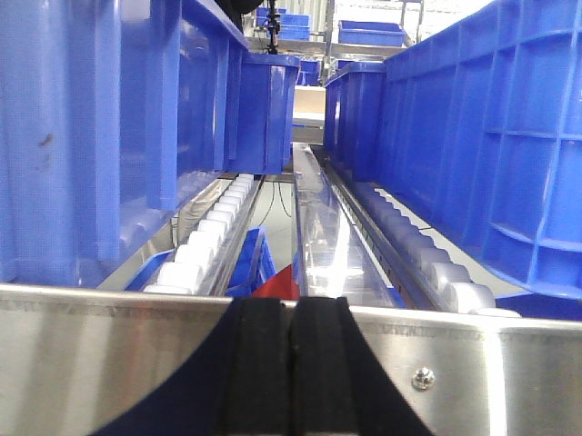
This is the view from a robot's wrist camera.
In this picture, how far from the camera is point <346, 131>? approx. 697 mm
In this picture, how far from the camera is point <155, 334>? approx. 185 mm
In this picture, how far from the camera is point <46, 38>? approx. 185 mm
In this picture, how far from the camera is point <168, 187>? approx. 332 mm
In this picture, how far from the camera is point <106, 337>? approx. 185 mm
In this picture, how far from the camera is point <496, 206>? approx. 264 mm
